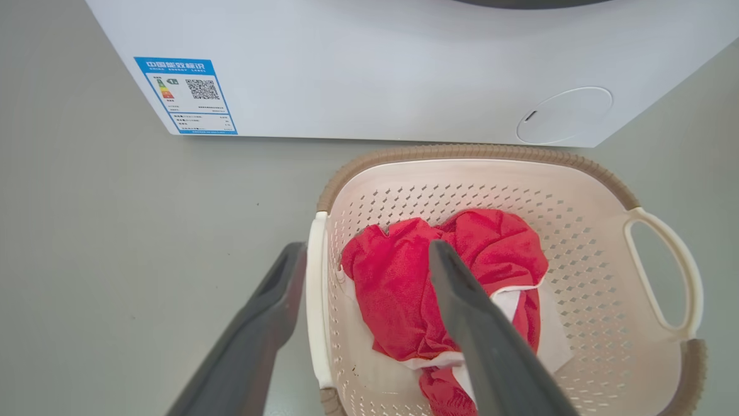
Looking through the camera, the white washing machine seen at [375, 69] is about 29.5 cm away.
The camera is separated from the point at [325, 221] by 22.7 cm.
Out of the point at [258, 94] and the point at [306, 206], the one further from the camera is the point at [306, 206].
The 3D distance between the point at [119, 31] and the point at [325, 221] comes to 23.9 cm.
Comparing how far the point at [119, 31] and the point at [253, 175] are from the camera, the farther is the point at [253, 175].
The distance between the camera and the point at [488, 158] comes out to 28.8 cm.
